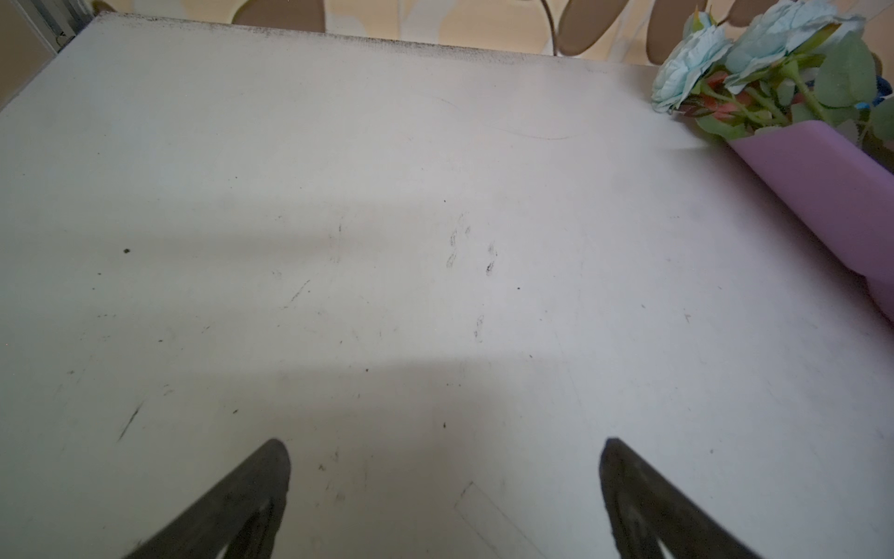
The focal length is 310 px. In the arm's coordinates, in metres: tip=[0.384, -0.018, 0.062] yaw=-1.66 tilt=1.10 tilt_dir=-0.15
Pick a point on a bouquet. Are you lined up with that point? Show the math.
Bouquet: at (799, 71)
Where the gripper would land if lowered vertically: (427, 478)
Offset right in the picture ≈ 0.294 m
Offset up in the picture ≈ 0.266 m
Picture right, in the arm's axes = (cos(yaw), sin(yaw)) = (cos(-1.66), sin(-1.66)) = (-0.089, -0.996)
Picture up, in the arm's axes = (-sin(yaw), cos(yaw)) = (0.996, -0.089)
Move = offset right · picture right + offset up · picture up = 0.294 · (-0.089, -0.996) + 0.266 · (0.996, -0.089) = (0.239, -0.316) m
New position = tip + move = (0.384, -0.018) + (0.239, -0.316) = (0.623, -0.334) m
Length of the move = √(0.239² + (-0.316)²) = 0.396 m
Lined up (within 0.02 m)? 0.396 ≥ 0.02, so no
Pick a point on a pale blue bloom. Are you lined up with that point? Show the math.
Pale blue bloom: at (703, 47)
Where the gripper would land if lowered vertically: (427, 478)
Offset right in the picture ≈ 0.237 m
Offset up in the picture ≈ 0.311 m
Picture right, in the arm's axes = (cos(yaw), sin(yaw)) = (cos(-1.66), sin(-1.66)) = (-0.089, -0.996)
Picture up, in the arm's axes = (-sin(yaw), cos(yaw)) = (0.996, -0.089)
Move = offset right · picture right + offset up · picture up = 0.237 · (-0.089, -0.996) + 0.311 · (0.996, -0.089) = (0.289, -0.264) m
New position = tip + move = (0.384, -0.018) + (0.289, -0.264) = (0.673, -0.282) m
Length of the move = √(0.289² + (-0.264)²) = 0.391 m
Lined up (within 0.02 m)? 0.391 ≥ 0.02, so no
